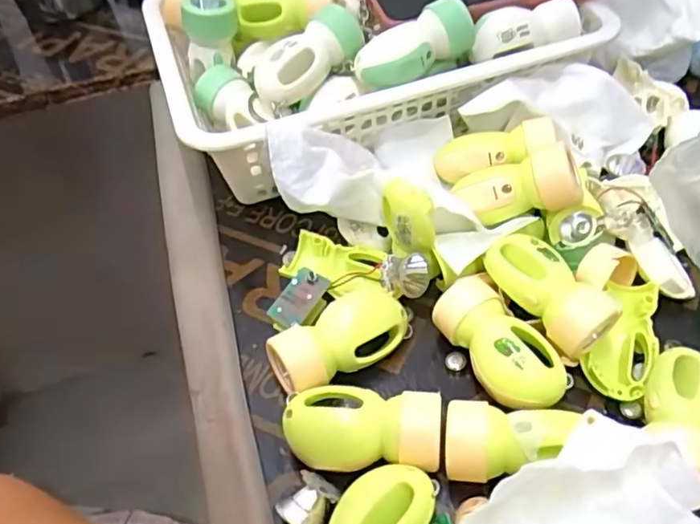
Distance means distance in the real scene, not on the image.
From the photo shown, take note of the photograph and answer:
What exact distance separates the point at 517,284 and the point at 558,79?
0.152m

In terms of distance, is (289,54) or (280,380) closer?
(280,380)

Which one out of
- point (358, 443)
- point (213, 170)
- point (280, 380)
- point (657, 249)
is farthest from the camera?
point (213, 170)

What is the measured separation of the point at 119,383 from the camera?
1250 millimetres

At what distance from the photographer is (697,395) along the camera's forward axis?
0.846 ft

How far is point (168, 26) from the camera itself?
0.430m

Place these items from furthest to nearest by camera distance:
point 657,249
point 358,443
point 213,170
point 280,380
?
point 213,170, point 657,249, point 280,380, point 358,443

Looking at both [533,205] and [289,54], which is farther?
[289,54]

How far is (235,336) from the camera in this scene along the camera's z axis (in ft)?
1.110

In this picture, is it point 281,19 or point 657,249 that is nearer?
point 657,249

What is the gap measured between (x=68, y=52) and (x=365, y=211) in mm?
341

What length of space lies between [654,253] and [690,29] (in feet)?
0.591

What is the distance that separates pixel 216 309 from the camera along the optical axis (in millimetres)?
346

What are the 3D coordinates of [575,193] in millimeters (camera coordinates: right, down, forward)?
(114, -35, 315)

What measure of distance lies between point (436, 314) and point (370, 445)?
7.6 cm

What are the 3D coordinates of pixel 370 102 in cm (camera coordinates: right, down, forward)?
(1.2, -8.9, 34.9)

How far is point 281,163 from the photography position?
0.327m

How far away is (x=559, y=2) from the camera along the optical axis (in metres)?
0.369

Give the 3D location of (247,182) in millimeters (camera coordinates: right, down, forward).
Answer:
(-61, -48, 382)

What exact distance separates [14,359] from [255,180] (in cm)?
101.2

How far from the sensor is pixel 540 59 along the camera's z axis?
369mm

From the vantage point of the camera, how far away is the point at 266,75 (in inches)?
13.83

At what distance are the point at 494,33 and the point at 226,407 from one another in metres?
0.255
